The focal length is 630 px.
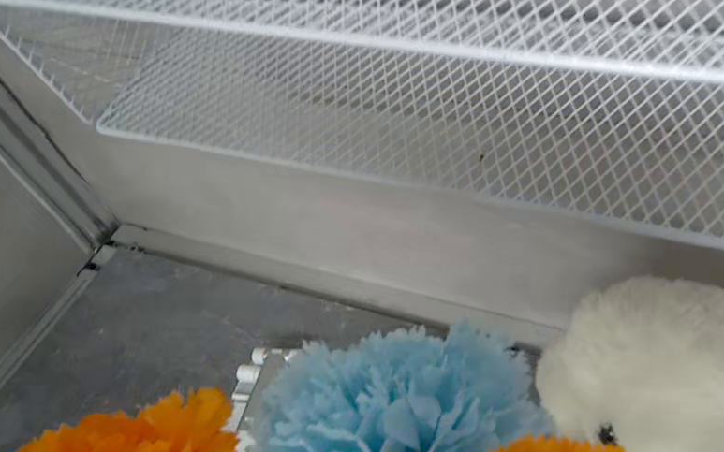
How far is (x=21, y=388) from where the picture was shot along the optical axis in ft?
2.229

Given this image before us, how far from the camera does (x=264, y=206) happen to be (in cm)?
61.3

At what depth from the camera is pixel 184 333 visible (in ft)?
2.159

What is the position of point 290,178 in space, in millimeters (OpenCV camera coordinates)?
(-53, -39, 553)

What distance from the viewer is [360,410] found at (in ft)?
0.493

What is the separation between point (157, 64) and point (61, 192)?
423 millimetres

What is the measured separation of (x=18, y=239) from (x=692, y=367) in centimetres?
69.3

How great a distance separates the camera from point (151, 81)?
379 millimetres

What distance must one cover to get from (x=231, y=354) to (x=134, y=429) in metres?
0.465

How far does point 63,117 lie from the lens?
2.232 ft

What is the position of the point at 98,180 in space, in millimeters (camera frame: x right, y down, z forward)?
(-259, -50, 748)

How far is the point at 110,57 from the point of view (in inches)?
14.77

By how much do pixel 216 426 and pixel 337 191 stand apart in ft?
1.218

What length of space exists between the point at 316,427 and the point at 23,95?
2.069ft

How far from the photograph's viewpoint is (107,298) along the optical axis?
2.355 ft

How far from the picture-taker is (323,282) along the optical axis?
639mm

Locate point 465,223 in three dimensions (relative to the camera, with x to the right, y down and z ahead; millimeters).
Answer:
(81, -3, 479)
